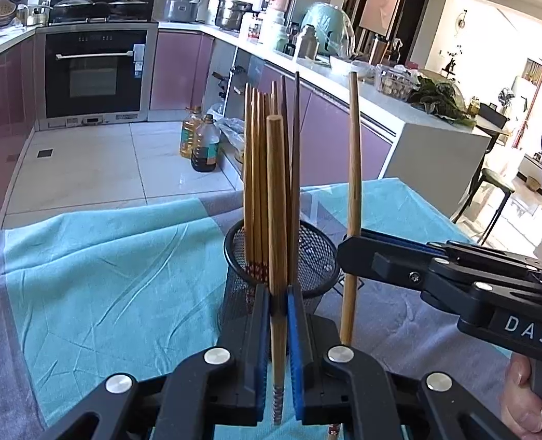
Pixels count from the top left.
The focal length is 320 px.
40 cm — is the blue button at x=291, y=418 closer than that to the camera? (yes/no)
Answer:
I can't spot any blue button.
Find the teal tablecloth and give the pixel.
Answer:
x=75, y=282
